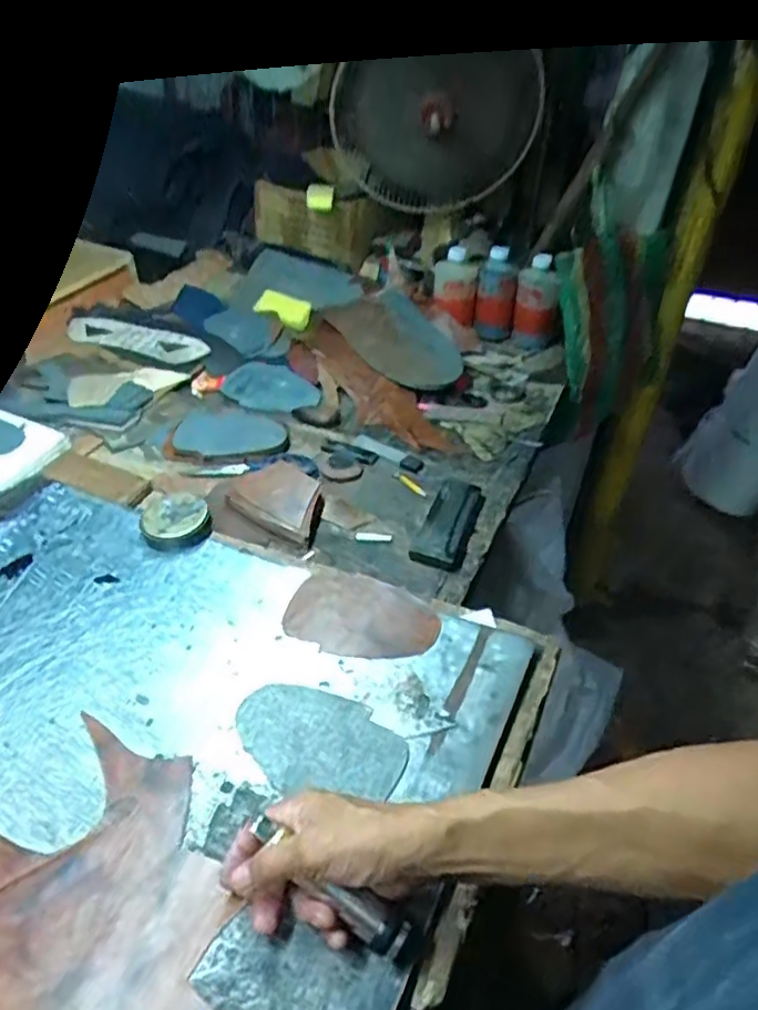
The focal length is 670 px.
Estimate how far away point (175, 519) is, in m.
0.752
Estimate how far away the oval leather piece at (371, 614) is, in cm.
65.9
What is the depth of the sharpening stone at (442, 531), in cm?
81.4
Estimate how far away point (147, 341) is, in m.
1.153
